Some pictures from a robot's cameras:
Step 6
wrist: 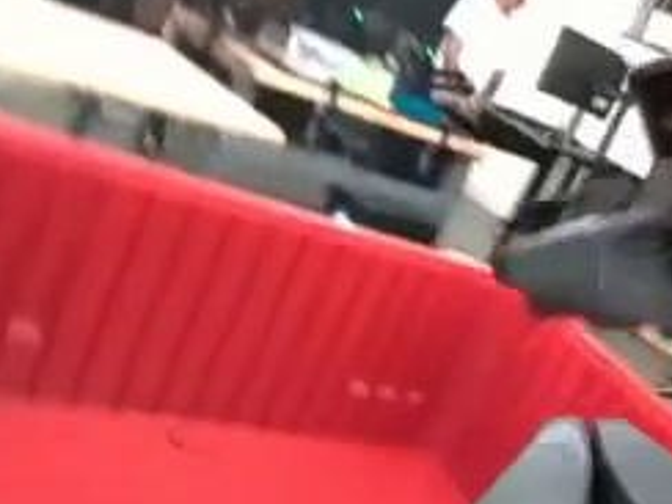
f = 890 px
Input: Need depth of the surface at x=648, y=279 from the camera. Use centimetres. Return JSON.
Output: {"answer_cm": 30}
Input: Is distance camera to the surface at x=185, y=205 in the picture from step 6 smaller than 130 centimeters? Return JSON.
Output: {"answer": true}
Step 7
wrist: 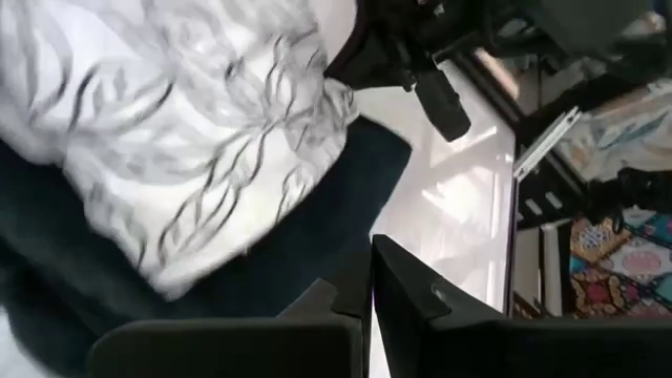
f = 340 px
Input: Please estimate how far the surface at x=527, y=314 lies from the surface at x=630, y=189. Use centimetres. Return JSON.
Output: {"answer_cm": 163}
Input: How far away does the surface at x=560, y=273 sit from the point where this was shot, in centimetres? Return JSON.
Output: {"answer_cm": 223}
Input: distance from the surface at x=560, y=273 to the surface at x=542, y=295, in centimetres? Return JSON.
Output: {"answer_cm": 19}
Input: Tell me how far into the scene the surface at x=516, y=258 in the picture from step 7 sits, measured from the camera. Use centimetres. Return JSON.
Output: {"answer_cm": 48}
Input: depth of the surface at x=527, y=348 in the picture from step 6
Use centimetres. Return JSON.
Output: {"answer_cm": 76}
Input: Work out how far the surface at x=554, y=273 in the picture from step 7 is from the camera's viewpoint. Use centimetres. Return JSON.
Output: {"answer_cm": 226}
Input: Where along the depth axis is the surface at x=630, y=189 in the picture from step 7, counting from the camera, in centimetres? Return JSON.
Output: {"answer_cm": 64}
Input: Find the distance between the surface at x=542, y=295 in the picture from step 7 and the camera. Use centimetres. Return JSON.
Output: {"answer_cm": 224}
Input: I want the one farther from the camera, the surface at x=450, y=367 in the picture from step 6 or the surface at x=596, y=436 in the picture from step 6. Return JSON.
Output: {"answer": "surface at x=450, y=367 in the picture from step 6"}
